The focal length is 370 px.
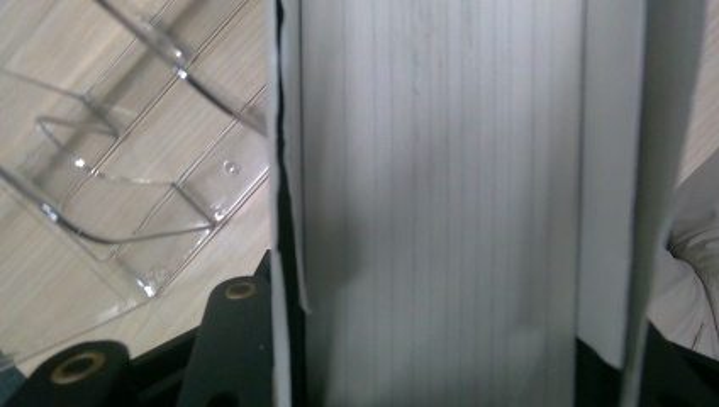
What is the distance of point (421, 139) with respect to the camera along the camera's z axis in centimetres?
6.3

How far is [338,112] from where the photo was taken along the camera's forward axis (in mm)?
64

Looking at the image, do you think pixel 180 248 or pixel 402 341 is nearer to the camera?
pixel 402 341

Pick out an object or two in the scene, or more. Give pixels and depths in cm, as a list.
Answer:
- white page block [441, 204]: 6.4 cm

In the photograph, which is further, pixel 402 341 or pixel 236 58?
pixel 236 58

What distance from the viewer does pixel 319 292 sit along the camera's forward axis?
0.066 meters

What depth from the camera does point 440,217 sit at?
0.210 ft

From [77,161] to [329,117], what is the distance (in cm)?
30.9

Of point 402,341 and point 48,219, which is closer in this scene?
point 402,341

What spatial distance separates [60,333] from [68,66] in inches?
8.23

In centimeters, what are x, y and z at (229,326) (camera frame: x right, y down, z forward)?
(-2.3, 2.1, 6.4)

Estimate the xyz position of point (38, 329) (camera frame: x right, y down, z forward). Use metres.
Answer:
(-0.254, 0.100, 0.289)

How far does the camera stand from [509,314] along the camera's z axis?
0.064 m

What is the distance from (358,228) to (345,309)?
1.5 centimetres

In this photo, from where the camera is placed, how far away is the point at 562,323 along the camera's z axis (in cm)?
6.3

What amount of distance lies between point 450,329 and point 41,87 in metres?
0.362

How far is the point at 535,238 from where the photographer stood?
0.063 metres

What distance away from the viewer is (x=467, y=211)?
2.51 inches
